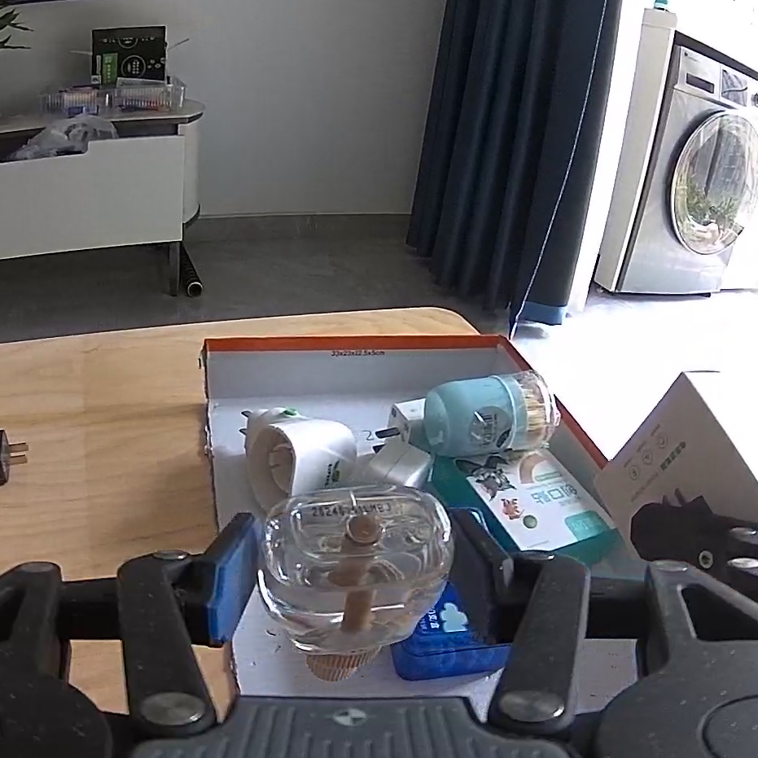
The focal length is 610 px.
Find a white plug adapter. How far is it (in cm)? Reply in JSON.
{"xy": [300, 463], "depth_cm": 31.1}
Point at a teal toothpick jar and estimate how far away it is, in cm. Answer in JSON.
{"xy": [487, 415], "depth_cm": 32.8}
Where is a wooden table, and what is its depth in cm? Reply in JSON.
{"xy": [72, 450], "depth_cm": 36.6}
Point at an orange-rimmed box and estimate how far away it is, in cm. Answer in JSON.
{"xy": [357, 344], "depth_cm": 43.0}
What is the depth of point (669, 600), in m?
0.080
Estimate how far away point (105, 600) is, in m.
0.089
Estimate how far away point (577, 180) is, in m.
1.230
